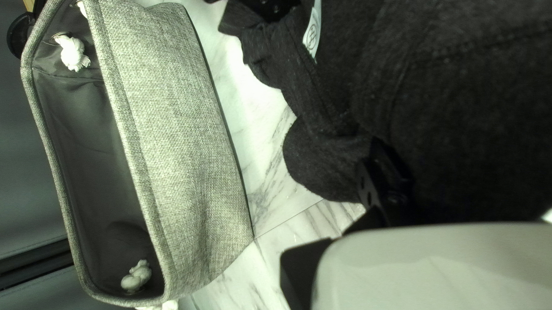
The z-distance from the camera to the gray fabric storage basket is 27 centimetres.
